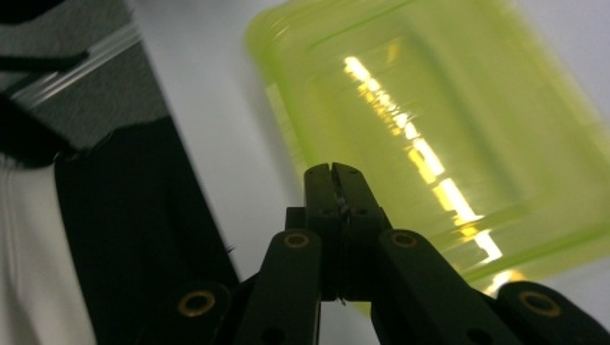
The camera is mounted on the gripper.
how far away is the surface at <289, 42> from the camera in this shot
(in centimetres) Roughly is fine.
roughly 21 centimetres
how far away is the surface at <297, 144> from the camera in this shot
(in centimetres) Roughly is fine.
roughly 19 centimetres
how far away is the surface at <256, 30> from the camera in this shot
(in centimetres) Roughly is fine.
roughly 21 centimetres
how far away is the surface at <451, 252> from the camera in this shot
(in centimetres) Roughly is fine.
roughly 16 centimetres
